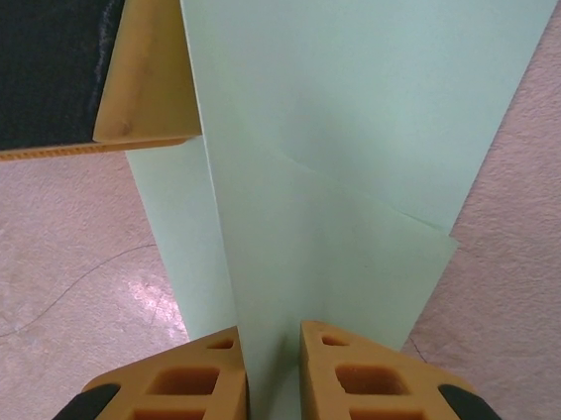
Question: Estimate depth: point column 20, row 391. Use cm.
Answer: 11.7

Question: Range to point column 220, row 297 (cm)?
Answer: 10.1

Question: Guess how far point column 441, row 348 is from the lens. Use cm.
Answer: 8.9

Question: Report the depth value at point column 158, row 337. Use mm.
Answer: 106

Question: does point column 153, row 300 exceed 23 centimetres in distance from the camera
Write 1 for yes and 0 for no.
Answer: 0

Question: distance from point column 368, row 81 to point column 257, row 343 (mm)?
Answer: 64

